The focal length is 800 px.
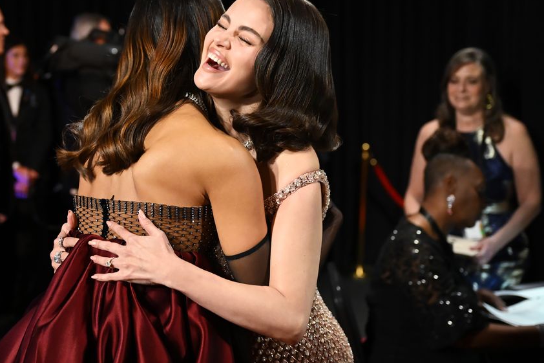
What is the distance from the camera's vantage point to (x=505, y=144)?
164 inches

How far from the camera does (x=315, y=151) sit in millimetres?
1610

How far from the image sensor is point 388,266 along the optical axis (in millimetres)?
2764

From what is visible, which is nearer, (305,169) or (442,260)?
(305,169)

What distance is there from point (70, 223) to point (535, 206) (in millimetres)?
3009

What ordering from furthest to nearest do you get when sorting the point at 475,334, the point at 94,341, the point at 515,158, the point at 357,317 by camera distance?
the point at 357,317 > the point at 515,158 > the point at 475,334 > the point at 94,341

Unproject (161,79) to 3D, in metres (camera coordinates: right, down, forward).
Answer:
(-0.21, -0.20, 1.53)

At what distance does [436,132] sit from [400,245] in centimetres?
170

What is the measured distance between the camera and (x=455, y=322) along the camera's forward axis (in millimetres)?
2623

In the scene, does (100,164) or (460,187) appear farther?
(460,187)

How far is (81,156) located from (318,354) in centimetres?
64

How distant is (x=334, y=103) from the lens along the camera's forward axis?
1.67m

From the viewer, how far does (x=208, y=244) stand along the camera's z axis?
60.3 inches

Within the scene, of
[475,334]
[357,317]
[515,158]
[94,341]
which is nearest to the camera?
[94,341]

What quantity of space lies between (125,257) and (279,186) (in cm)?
33

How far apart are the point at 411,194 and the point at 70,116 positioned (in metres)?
1.95

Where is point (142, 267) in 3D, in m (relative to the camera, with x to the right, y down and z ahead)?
(-0.23, 0.15, 1.39)

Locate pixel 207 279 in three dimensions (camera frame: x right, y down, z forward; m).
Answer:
(-0.11, 0.17, 1.40)

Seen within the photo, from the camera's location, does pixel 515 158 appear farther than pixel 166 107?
Yes

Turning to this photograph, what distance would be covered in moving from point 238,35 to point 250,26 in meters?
0.03

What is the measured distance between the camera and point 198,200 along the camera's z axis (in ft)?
4.80

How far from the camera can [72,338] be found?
1.37 m

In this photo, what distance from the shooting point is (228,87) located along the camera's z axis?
60.2 inches
